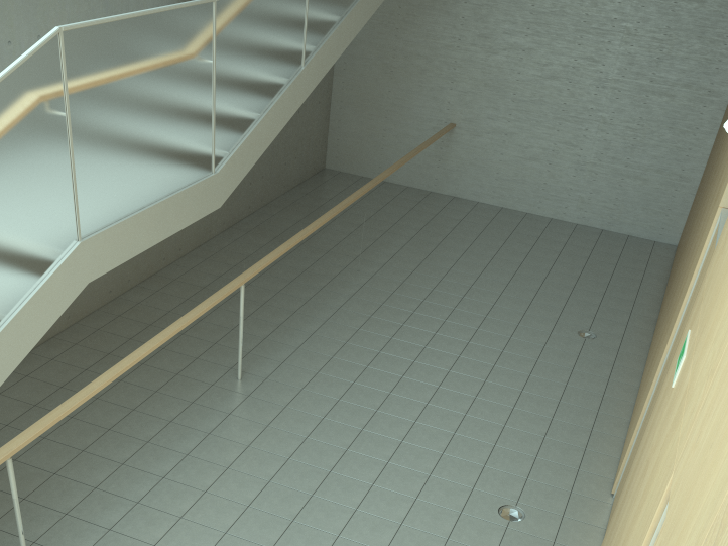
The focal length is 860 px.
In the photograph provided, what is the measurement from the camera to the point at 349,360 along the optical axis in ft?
24.7

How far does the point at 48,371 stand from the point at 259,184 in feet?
14.7

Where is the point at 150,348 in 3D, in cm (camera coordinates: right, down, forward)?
(-135, 46, 551)

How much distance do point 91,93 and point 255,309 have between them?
3690 millimetres

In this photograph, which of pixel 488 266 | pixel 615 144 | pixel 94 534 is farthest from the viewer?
pixel 615 144

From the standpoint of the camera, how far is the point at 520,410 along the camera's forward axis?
7072mm

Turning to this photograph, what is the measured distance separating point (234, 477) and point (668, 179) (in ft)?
24.2

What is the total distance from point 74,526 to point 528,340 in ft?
15.6

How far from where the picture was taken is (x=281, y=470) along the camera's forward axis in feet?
19.3

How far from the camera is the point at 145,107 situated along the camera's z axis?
531 centimetres

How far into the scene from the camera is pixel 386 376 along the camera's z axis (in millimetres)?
7339

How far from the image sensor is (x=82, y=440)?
595cm

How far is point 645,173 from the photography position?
11196 millimetres

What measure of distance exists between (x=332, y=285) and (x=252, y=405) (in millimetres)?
2540

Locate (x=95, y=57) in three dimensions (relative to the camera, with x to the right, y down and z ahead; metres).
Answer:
(-1.36, -1.04, 4.80)

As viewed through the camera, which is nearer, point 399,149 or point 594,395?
point 594,395

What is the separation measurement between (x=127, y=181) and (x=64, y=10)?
2.30 meters

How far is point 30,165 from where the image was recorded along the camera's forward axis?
4423 millimetres

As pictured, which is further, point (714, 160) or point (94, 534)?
point (714, 160)

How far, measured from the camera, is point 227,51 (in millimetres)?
6125

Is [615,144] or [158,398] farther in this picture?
[615,144]

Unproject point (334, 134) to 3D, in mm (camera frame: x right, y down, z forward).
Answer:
(-409, -1728, 12444)

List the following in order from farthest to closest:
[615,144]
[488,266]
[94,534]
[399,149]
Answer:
[399,149] > [615,144] > [488,266] > [94,534]
